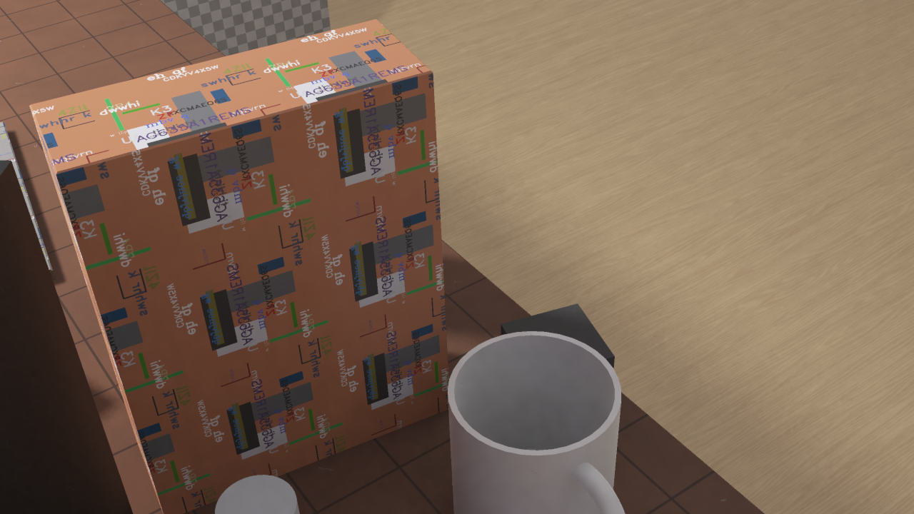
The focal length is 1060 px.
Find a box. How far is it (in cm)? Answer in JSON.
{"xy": [260, 252], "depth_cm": 48.1}
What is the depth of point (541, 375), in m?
0.538
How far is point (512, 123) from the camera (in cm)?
231.4
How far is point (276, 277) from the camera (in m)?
0.493
